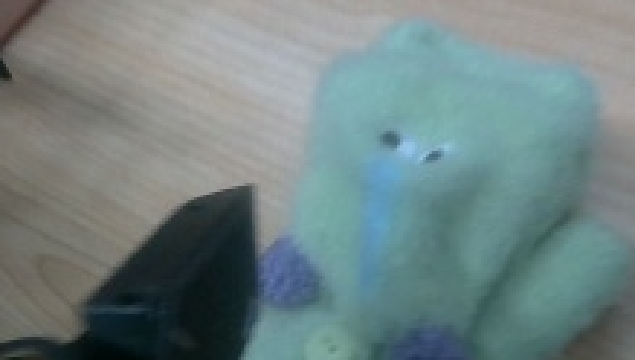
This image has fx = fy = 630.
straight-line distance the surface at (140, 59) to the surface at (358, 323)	6 inches.
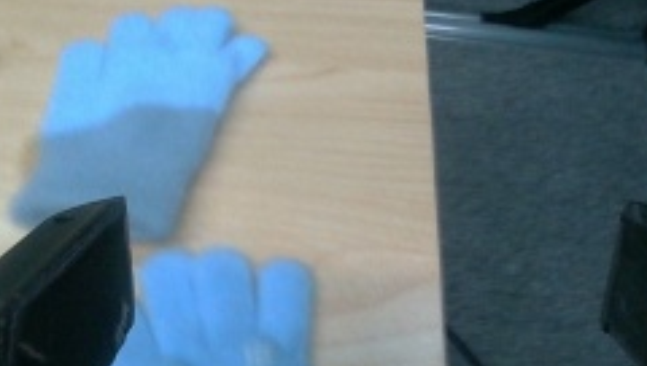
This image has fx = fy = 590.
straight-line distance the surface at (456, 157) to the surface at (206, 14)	32 inches.
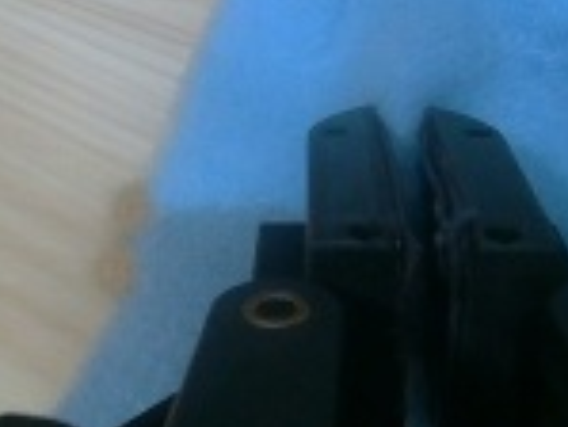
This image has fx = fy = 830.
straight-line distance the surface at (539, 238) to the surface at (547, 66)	4 inches.
